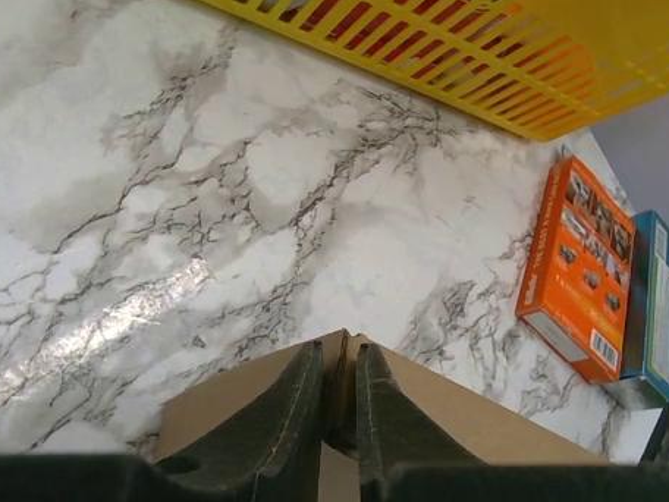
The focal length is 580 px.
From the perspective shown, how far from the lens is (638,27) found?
34.8 cm

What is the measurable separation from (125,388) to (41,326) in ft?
0.14

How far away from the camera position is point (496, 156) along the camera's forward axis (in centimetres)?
46.9

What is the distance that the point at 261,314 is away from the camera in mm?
293

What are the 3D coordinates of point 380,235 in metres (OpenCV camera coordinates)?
(0.029, -0.009, 0.361)

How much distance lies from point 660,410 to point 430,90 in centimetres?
34.8

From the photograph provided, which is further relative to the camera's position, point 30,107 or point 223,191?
point 223,191

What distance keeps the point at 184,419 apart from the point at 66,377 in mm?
51

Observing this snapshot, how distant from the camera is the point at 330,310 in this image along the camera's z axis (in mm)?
319

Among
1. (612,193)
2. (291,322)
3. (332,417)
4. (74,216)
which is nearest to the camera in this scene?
(332,417)

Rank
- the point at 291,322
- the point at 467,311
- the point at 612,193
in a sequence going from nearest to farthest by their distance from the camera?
the point at 291,322
the point at 467,311
the point at 612,193

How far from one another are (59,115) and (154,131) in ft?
0.14

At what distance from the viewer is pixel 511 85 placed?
0.41 m

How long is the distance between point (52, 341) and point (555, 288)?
0.33 m

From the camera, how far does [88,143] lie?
272mm

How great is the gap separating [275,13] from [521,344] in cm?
27.2

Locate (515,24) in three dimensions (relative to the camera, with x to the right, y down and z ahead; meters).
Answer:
(0.109, -0.136, 0.346)

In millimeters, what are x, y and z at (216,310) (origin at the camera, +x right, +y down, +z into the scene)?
(-57, 29, 279)

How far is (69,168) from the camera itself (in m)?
0.26

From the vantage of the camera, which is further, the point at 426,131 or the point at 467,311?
the point at 426,131

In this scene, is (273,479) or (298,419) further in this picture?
(298,419)

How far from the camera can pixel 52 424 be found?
22.3cm

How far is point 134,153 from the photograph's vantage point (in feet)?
0.93
